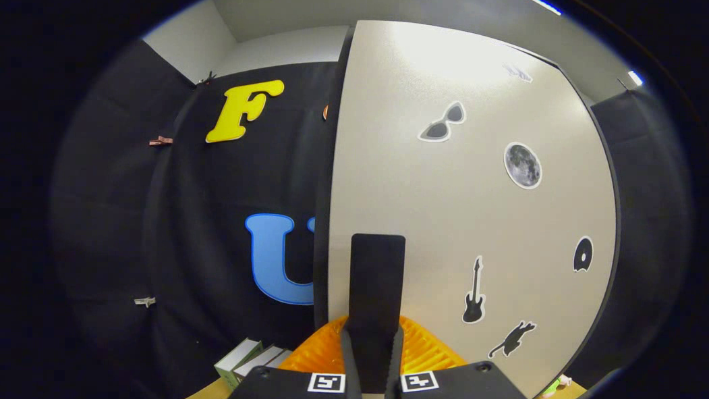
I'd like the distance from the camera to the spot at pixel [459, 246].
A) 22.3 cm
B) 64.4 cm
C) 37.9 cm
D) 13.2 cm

D)

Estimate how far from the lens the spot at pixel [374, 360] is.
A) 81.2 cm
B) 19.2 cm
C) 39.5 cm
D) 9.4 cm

D)

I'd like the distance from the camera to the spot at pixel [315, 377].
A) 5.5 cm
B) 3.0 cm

A)

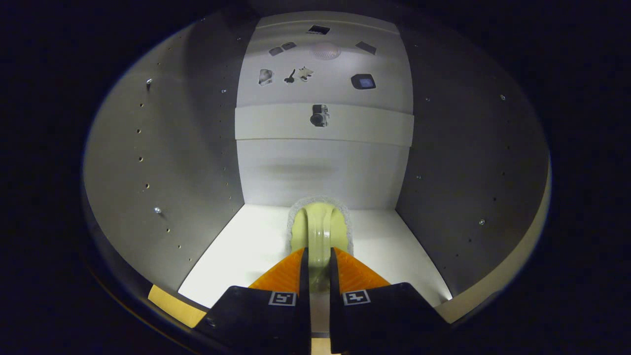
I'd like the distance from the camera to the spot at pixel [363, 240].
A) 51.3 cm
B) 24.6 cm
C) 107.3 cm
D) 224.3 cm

B)

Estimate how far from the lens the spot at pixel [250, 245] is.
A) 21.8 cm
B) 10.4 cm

A)

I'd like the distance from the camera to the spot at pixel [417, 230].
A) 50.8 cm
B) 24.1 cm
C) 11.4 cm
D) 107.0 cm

B)

